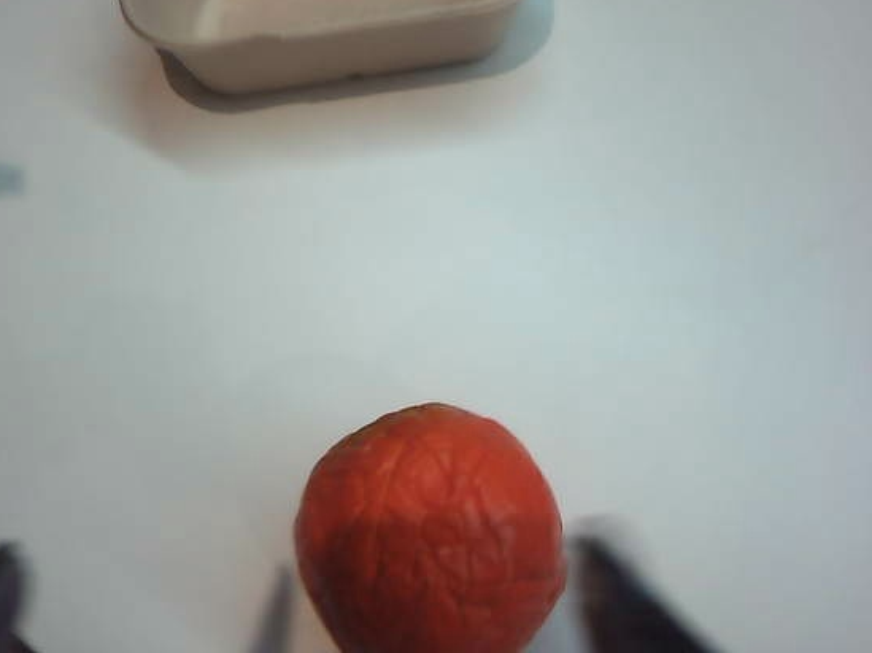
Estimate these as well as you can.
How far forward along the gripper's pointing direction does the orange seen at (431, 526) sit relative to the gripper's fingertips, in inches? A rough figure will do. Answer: Approximately 2 in.
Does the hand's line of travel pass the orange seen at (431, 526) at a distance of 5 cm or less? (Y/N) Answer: N.
